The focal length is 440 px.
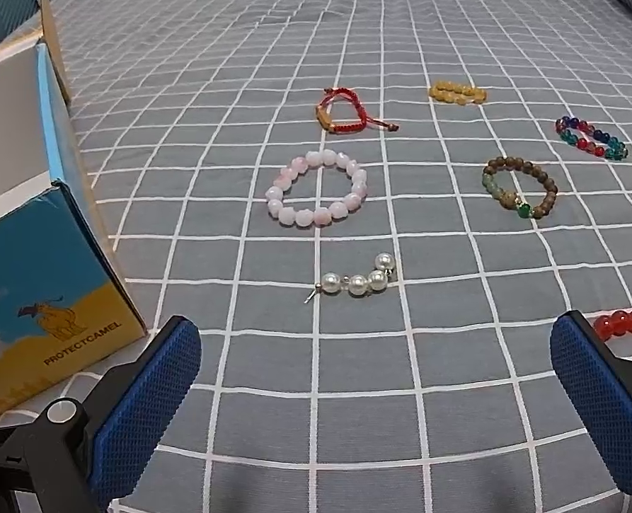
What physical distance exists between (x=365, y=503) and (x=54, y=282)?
173 mm

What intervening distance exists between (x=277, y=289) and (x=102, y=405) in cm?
18.2

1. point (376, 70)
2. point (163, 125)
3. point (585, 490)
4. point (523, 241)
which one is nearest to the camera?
point (585, 490)

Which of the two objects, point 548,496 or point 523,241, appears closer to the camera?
point 548,496

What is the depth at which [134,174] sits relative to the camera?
1.130 feet

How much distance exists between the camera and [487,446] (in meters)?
0.18

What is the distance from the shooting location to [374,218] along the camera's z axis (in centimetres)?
29.1

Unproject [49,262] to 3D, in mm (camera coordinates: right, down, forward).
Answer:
(-125, 7, 176)

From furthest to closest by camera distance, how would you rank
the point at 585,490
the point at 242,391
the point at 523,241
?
the point at 523,241 → the point at 242,391 → the point at 585,490

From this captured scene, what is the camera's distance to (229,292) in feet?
0.85

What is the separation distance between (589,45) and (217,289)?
2.159ft

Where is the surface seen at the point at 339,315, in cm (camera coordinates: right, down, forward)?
(1.3, 3.3, 24.2)

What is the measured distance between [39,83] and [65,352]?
16.7cm

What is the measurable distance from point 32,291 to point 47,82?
142 millimetres

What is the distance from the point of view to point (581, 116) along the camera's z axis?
36.7cm

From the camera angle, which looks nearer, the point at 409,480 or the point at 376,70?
the point at 409,480

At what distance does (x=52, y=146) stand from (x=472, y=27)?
0.63 meters

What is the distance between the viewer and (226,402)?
208 mm

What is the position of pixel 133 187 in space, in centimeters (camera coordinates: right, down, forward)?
(-15.1, -5.2, 33.3)

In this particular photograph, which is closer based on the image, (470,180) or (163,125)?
(470,180)

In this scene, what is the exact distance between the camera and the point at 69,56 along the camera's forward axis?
2.059 ft

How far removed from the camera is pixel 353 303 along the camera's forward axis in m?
0.25

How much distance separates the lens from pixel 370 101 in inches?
15.94
